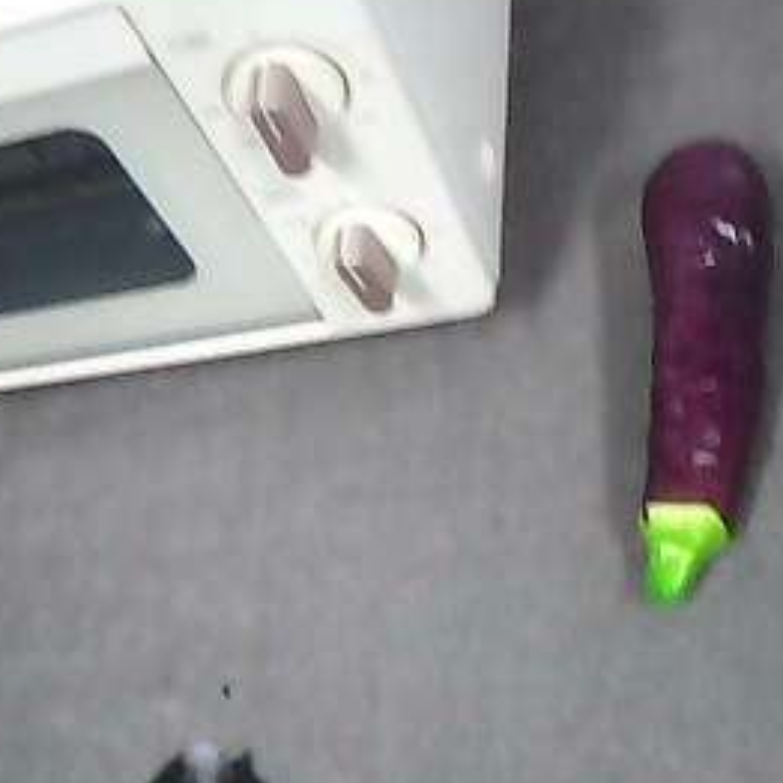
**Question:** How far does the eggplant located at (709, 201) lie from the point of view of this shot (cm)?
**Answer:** I'd estimate 45.6 cm.

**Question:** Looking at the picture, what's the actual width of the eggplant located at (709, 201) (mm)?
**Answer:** 35 mm

